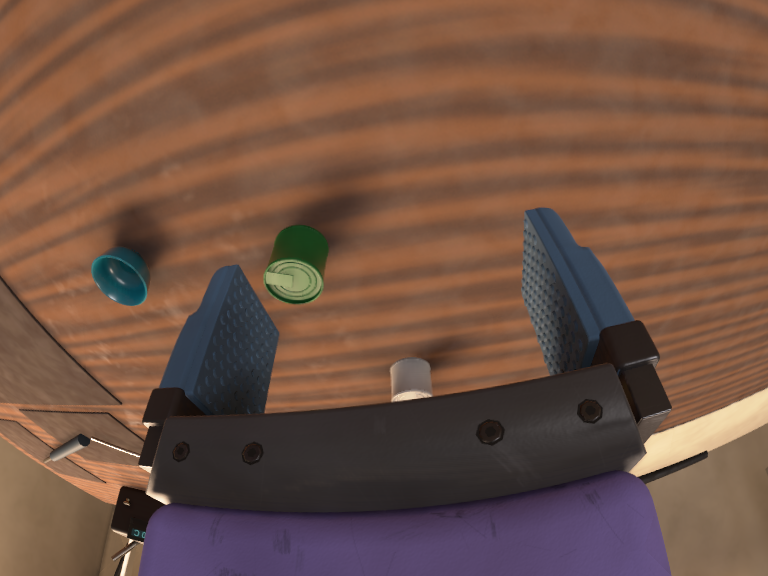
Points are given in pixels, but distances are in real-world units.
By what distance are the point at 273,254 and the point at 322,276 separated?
0.047 metres

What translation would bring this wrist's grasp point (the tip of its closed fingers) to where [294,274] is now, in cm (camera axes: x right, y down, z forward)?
(-7.5, -0.8, 18.3)

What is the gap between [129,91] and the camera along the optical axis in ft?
0.772

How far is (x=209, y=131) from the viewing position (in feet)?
0.882

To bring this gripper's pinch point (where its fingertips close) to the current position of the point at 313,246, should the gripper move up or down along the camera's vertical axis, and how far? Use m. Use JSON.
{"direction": "up", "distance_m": 0.032}

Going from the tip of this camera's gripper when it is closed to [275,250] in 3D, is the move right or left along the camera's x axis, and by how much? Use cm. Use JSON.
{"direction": "left", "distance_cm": 9.3}

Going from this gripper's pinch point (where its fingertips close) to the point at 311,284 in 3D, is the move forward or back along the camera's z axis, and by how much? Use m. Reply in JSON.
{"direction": "forward", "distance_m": 0.191}

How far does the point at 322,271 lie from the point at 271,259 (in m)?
0.044

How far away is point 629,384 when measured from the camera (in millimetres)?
64

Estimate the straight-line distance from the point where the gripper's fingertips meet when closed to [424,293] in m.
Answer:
0.268

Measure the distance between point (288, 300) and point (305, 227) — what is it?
0.218 ft

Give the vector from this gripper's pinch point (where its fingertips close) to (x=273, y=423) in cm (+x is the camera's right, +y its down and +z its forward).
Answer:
(-2.2, 2.9, -6.3)

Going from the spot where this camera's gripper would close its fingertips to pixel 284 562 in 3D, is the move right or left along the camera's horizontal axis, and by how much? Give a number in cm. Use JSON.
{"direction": "left", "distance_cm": 1.6}

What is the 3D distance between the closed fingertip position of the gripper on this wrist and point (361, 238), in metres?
0.221

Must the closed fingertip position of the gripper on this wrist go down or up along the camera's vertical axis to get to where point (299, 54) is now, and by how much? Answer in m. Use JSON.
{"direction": "up", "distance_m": 0.162}

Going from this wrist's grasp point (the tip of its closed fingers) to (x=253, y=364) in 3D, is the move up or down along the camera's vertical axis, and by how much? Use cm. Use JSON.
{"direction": "down", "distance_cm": 2.9}

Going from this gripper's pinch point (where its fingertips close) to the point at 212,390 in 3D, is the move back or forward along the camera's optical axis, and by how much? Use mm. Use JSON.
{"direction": "back", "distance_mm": 35}

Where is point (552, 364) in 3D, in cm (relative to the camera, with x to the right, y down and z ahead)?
(5.1, 2.3, 10.6)

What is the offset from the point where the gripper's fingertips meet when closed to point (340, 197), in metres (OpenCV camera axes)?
(-0.038, -0.073, 0.186)

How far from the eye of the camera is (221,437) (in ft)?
0.224
